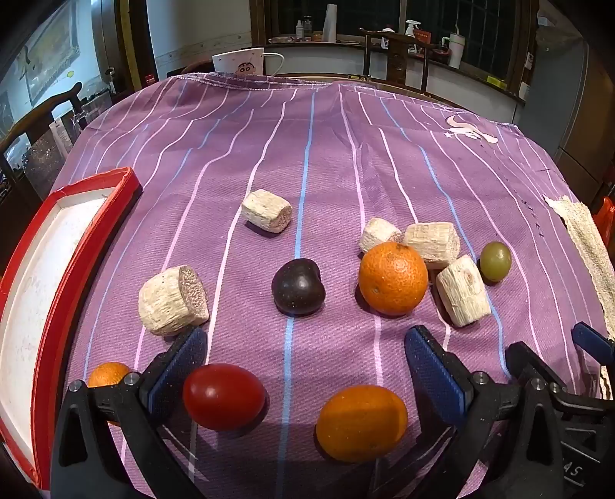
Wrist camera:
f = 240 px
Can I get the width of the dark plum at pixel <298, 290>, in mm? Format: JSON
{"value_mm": 24}

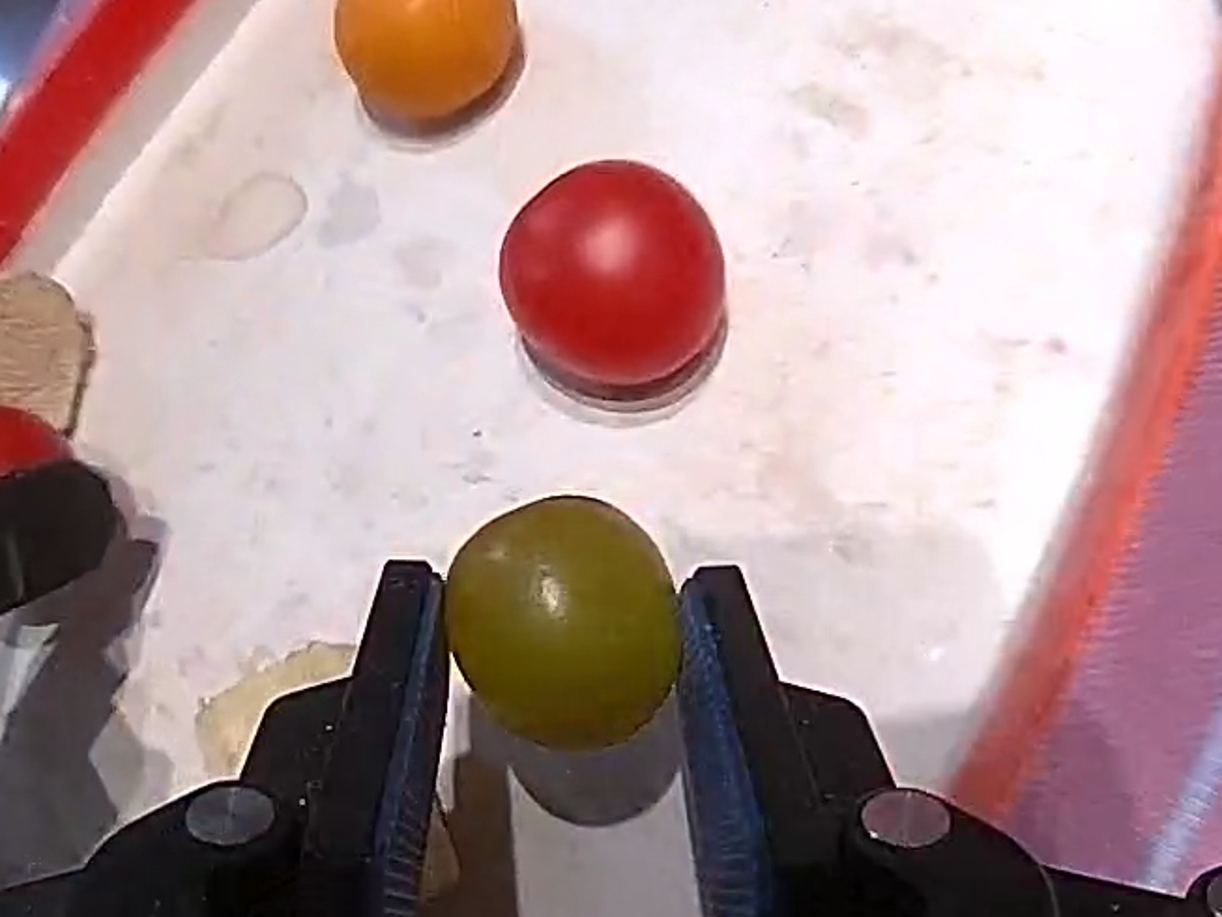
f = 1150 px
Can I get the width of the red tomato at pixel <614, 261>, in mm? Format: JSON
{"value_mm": 31}

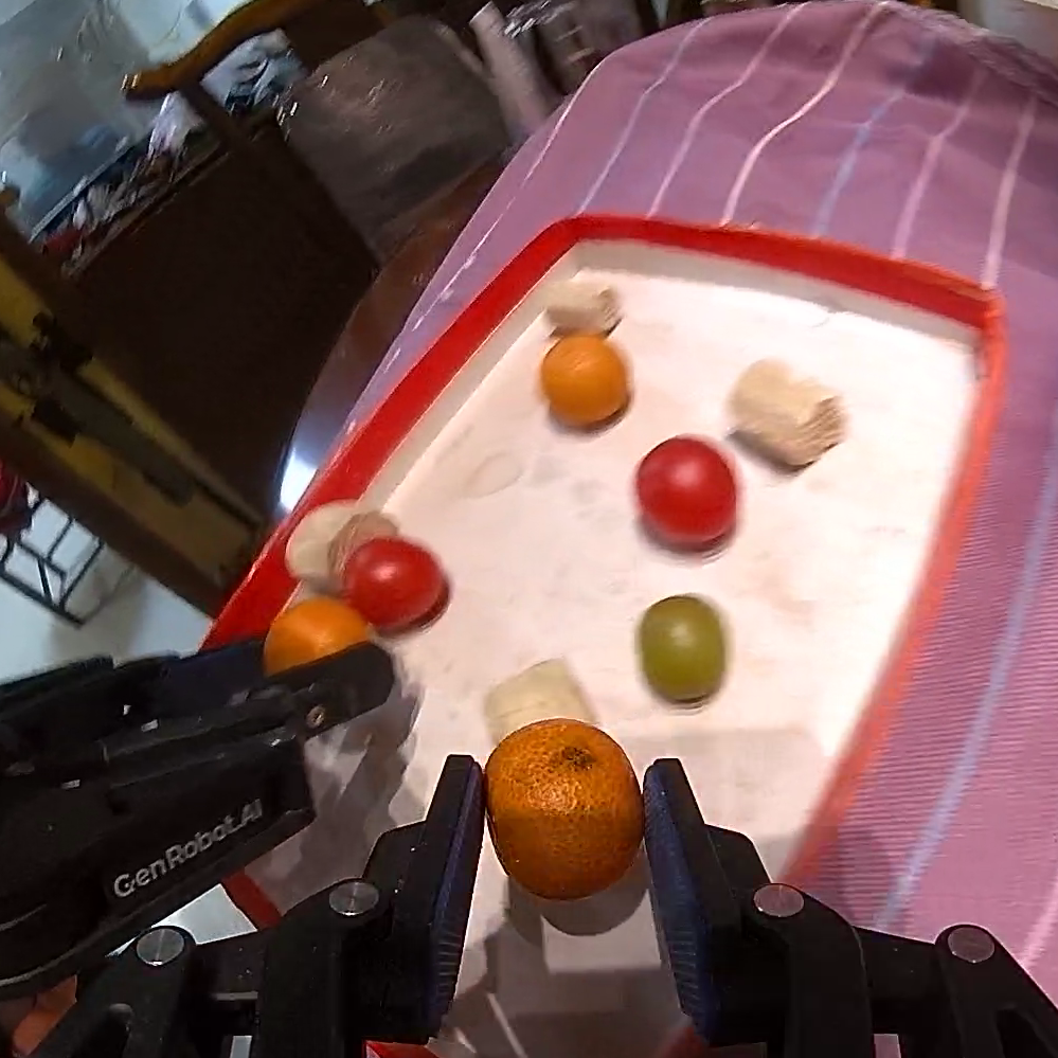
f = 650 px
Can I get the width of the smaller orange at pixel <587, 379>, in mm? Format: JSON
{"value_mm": 32}

